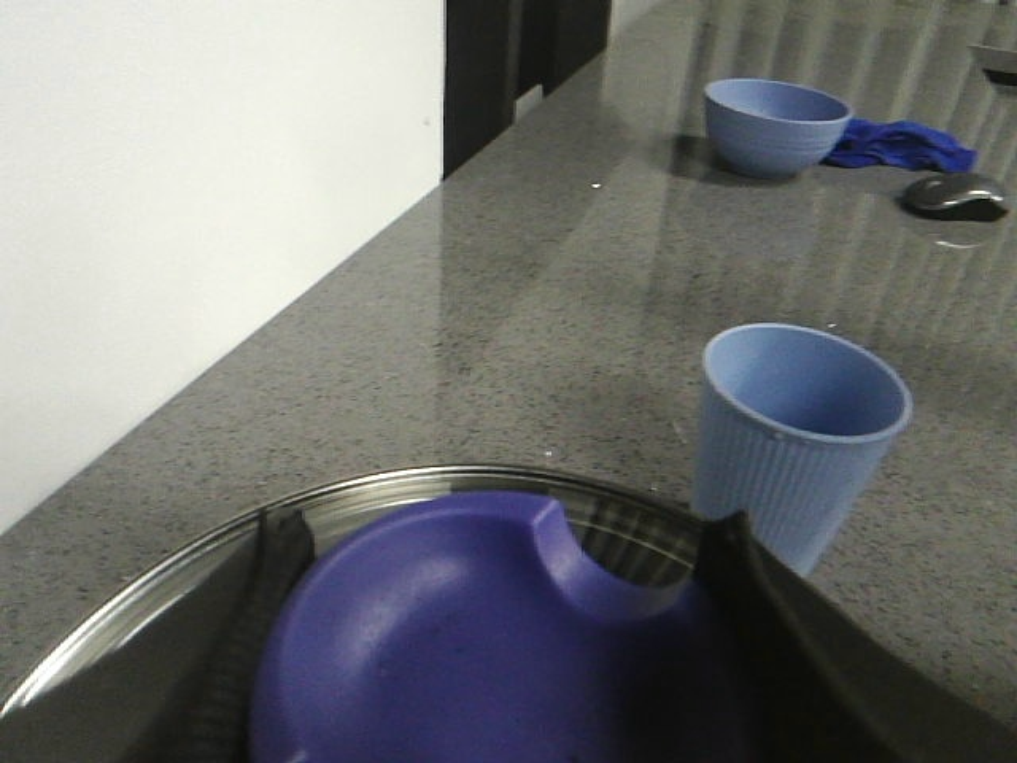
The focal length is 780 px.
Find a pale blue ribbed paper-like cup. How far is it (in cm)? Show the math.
Pixel: (803, 412)
Edges: (704, 384), (866, 481)
Size in the image = √((866 − 704)² + (481 − 384)²) = 189 px
Actual size ≈ 8.0 cm
Distance from the camera = focal length × actual size / size in the image = 780 × 8.0 / 189 = 33.0 cm
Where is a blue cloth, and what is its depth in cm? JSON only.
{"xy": [898, 143], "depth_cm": 87.3}
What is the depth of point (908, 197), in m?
0.77
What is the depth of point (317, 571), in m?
0.11
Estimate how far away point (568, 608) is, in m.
0.11
